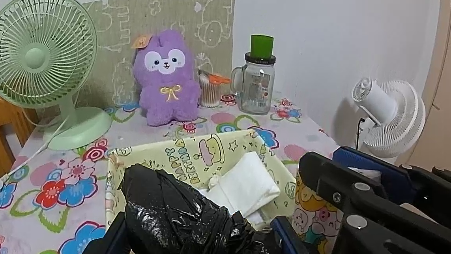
Does the purple plush bunny at 163,66 stay within the width that fits between gripper fingers opened to 0.05 m?
(a) Yes (b) No
=> b
Taking the purple plush bunny at 163,66 as the fixed target, in which direction, right or left, must the green fan at 40,44 travel within the frame?
(a) left (b) right
=> b
Seen from the camera, does the green fan at 40,44 appear closer or farther than the purple plush bunny at 163,66?
(a) closer (b) farther
=> a
